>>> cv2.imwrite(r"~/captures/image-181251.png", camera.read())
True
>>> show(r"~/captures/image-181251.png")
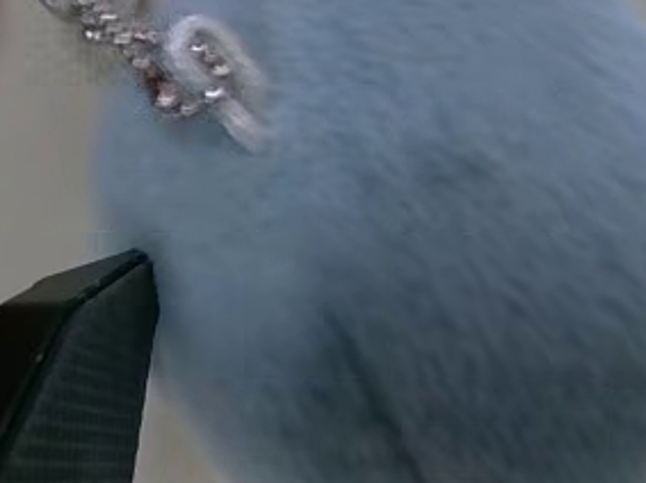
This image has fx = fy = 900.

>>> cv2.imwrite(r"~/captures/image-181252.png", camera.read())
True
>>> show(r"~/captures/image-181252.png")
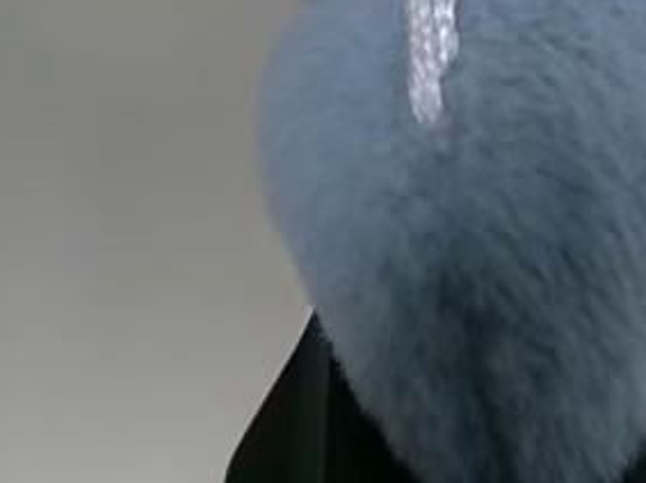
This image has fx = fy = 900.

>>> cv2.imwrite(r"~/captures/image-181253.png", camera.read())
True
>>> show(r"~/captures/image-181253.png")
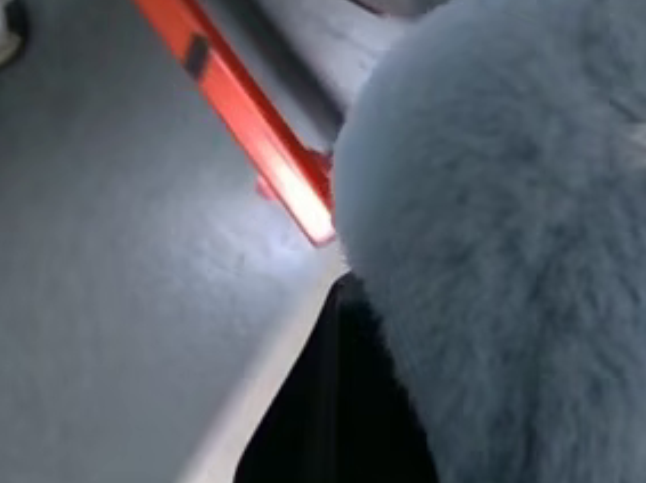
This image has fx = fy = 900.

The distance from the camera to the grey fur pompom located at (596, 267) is 6 cm.
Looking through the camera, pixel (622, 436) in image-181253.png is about 6 cm away.
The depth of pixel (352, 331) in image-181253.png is 7 cm.
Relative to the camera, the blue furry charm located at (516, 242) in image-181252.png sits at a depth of 6 cm.
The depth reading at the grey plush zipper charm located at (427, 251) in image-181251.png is 9 cm.
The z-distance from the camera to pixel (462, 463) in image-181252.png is 6 cm.
